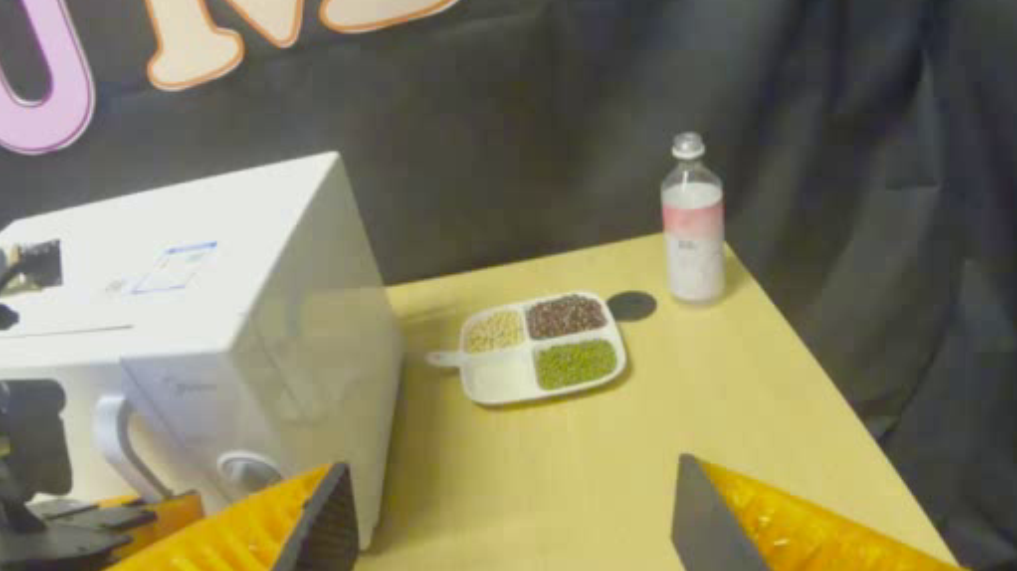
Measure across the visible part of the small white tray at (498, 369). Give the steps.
Physical size ≈ 17.6 cm
Edge pixels: (444, 367), (620, 332)
Size in the image = sqrt((620 - 444)^2 + (367 - 332)^2) = 179 px
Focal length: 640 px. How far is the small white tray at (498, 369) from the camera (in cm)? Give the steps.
Depth = focal length * physical size / size in the image = 640 * 17.6 / 179 = 62.9 cm
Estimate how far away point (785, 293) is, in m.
0.834
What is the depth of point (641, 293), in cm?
67.4
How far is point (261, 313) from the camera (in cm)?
34.8
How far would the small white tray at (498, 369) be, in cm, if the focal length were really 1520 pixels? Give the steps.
Depth = focal length * physical size / size in the image = 1520 * 17.6 / 179 = 149.5 cm
